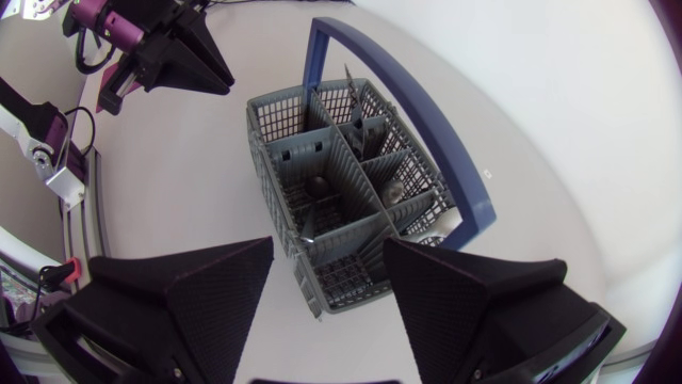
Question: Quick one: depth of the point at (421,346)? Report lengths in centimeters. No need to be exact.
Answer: ~7 cm

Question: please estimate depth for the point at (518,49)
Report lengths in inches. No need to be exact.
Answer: ~16 in

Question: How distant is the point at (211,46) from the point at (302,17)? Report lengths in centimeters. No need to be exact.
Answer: ~58 cm

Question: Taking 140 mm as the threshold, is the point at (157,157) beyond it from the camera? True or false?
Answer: True

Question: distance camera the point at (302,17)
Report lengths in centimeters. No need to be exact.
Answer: ~63 cm

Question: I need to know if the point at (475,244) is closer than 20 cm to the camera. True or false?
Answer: False

